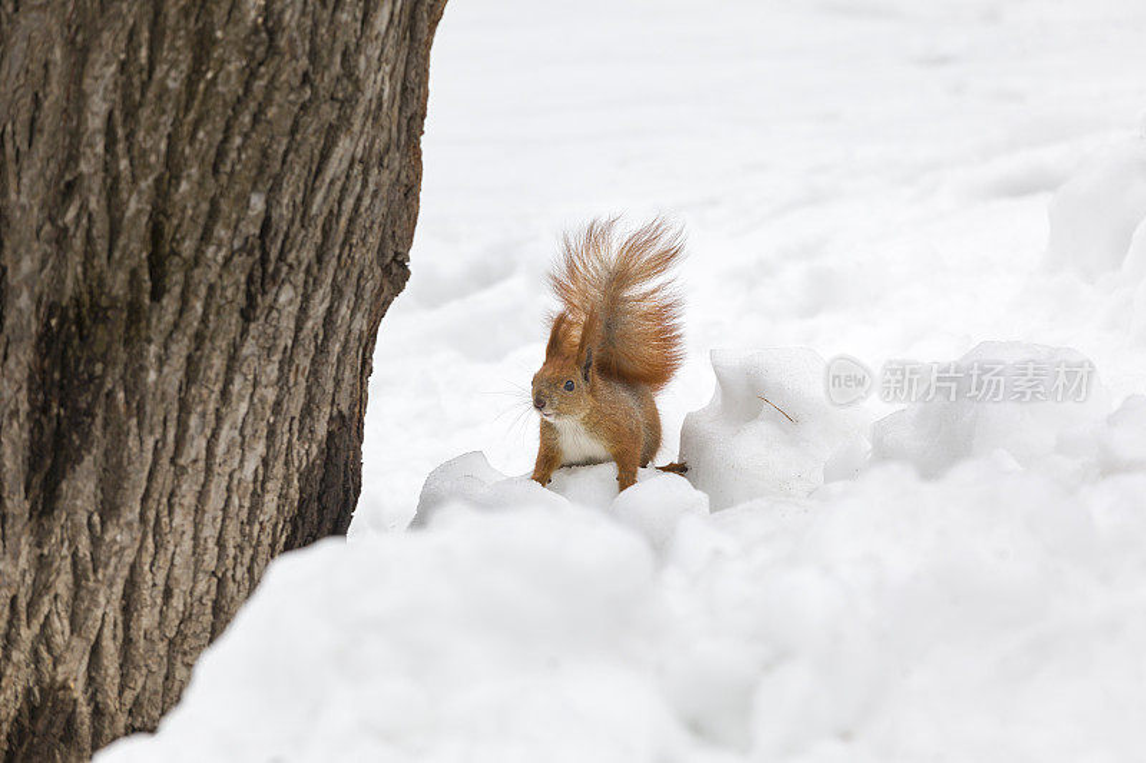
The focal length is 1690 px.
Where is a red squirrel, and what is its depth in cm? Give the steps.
Position in the image: (610, 350)
Edges: (590, 461), (636, 229)
Span in the image = √((636 - 590)² + (461 - 229)²) = 237 px
Physical span ≈ 27.0 cm
Distance = focal length · physical span / span in the image = 1690 · 27.0 / 237 = 192.5 cm
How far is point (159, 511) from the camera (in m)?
1.468
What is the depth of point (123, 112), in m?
1.348
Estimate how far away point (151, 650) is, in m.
1.504
